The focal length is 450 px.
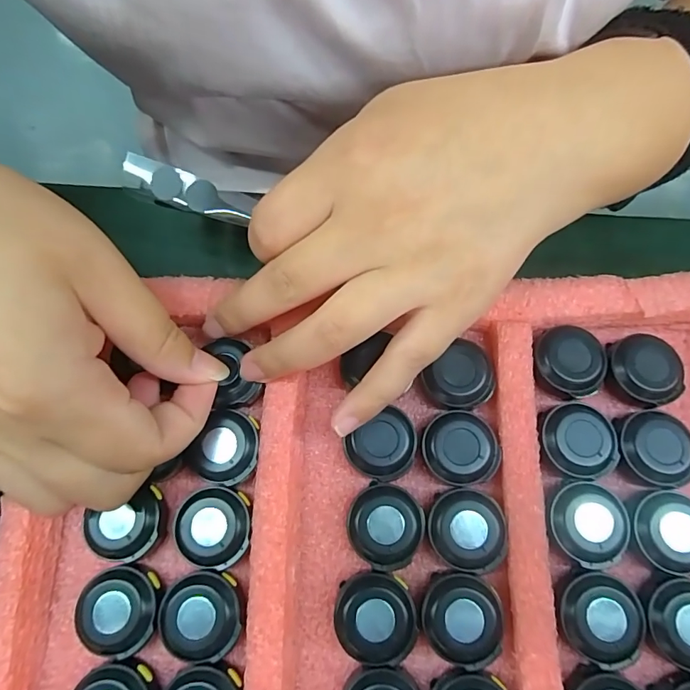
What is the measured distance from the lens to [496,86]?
154mm

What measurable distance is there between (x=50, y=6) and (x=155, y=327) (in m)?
0.152

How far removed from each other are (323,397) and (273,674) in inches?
4.01

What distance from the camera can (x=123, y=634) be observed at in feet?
0.523

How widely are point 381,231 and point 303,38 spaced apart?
0.098m

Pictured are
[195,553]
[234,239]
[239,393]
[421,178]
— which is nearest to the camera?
[421,178]

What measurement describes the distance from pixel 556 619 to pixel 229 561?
0.398 ft

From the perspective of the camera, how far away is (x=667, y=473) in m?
0.169

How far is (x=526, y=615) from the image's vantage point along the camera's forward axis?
0.155 meters

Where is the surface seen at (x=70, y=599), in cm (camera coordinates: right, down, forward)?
(-10.7, 10.0, 17.3)

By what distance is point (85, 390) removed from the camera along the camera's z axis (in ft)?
0.428

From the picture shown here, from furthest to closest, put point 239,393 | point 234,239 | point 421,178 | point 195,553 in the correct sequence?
point 234,239 > point 239,393 > point 195,553 > point 421,178

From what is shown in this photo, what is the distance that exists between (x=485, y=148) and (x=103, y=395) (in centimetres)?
14.5

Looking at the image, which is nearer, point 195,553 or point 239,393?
point 195,553

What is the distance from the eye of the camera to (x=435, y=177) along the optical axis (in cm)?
14.8

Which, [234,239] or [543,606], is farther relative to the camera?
[234,239]

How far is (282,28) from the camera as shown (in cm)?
18.2

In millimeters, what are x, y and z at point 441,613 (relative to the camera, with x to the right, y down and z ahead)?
(35, 98, 158)

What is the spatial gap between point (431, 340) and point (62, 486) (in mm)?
136

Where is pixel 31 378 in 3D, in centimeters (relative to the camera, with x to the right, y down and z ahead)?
(-8.4, 0.9, 12.2)

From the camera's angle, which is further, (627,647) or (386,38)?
(386,38)

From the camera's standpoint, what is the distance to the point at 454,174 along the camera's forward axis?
149 millimetres

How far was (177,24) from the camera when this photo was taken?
183mm
